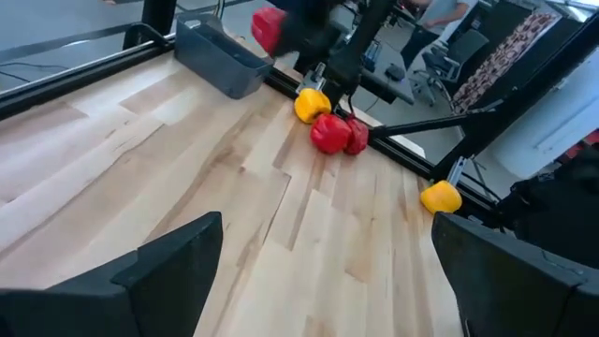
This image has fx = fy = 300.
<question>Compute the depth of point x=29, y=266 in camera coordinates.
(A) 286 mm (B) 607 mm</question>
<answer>(A) 286 mm</answer>
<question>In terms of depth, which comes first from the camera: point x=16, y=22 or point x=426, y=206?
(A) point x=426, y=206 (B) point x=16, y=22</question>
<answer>(A) point x=426, y=206</answer>
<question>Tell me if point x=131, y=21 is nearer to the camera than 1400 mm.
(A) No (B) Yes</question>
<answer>(A) No</answer>
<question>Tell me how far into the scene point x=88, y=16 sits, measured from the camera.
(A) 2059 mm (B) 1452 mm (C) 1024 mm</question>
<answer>(A) 2059 mm</answer>
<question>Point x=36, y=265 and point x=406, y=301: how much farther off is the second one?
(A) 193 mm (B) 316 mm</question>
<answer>(A) 193 mm</answer>
